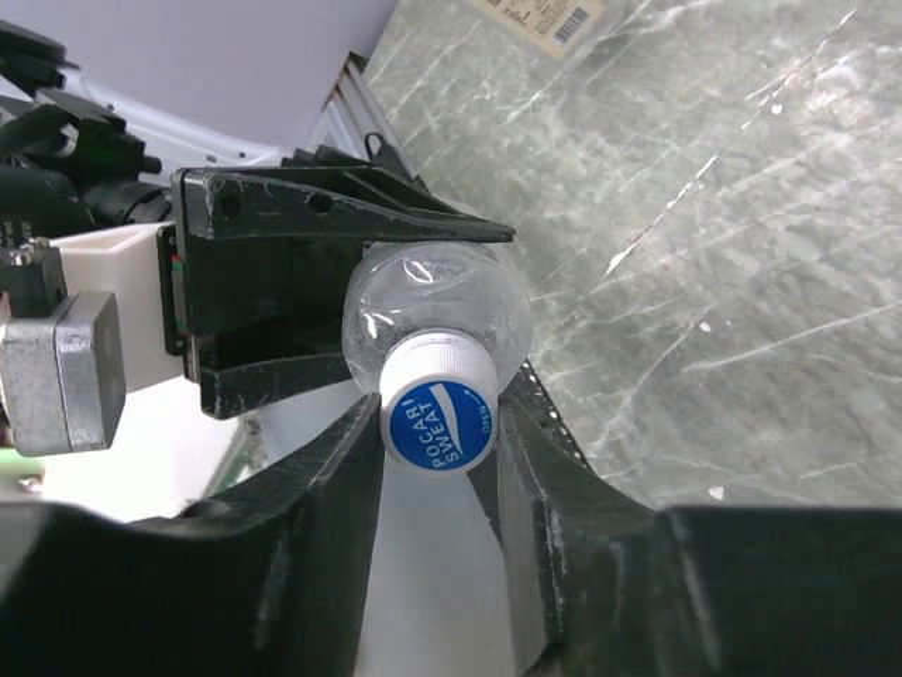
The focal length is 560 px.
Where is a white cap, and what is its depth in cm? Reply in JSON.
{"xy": [440, 377], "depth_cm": 13.3}
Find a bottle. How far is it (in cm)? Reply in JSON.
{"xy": [437, 330], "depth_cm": 15.9}
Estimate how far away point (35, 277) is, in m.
0.15
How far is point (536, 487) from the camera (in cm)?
8.3
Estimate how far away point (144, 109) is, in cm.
48.7
